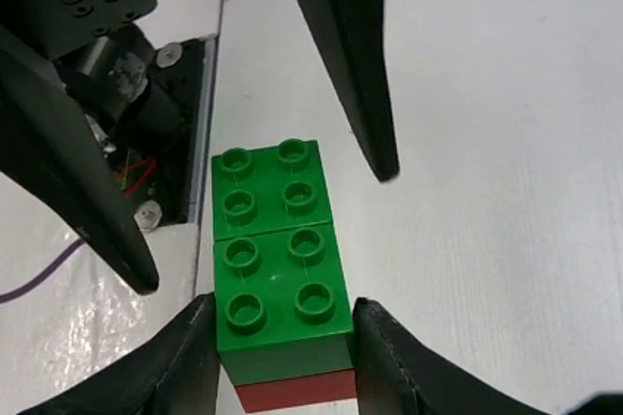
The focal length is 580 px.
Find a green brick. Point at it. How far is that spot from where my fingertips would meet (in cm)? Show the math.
Where the fingertips would meet: at (287, 310), depth ≈ 14.9 cm
Green brick: at (284, 308), depth ≈ 13.5 cm
Forward = object depth - fingertip depth = 13.5 - 14.9 = -1.4 cm
Right of the fingertips ≈ -0.1 cm
Down from the fingertips ≈ -0.2 cm
Distance = √(forward² + right² + down²) = √((-1.4)² + (-0.1)² + (-0.2)²) = 1.4 cm
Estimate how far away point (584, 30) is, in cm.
41.6
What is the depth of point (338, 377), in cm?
14.3
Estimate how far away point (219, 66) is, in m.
0.556
